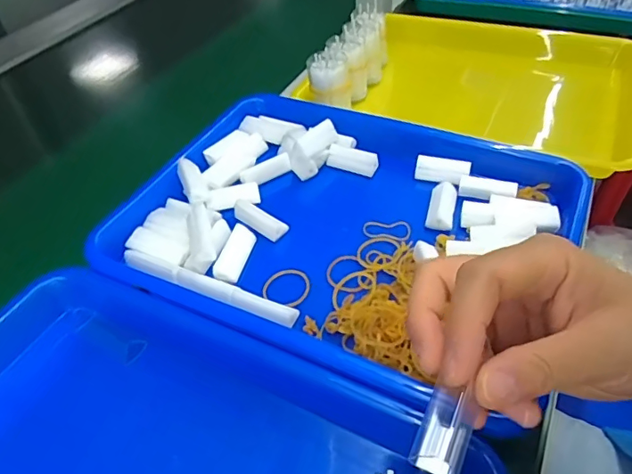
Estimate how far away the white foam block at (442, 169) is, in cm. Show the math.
Edge pixels: (415, 166), (470, 174)
Physical size ≈ 4.7 cm
Size in the image = sqrt((470 - 415)^2 + (174 - 166)^2) = 56 px
Focal length ≈ 500 px
Depth = focal length * physical size / size in the image = 500 * 4.7 / 56 = 42.0 cm
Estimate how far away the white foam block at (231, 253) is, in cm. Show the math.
Edge pixels: (247, 227), (221, 280)
Physical size ≈ 4.4 cm
Size in the image = sqrt((247 - 221)^2 + (280 - 227)^2) = 59 px
Depth = focal length * physical size / size in the image = 500 * 4.4 / 59 = 37.3 cm
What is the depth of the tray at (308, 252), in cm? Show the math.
Edge pixels: (87, 258), (589, 179)
Physical size ≈ 40.7 cm
Size in the image = sqrt((589 - 87)^2 + (258 - 179)^2) = 508 px
Depth = focal length * physical size / size in the image = 500 * 40.7 / 508 = 40.1 cm
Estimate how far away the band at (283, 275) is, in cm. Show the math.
Edge pixels: (261, 287), (311, 287)
Physical size ≈ 3.5 cm
Size in the image = 311 - 261 = 50 px
Depth = focal length * physical size / size in the image = 500 * 3.5 / 50 = 35.0 cm
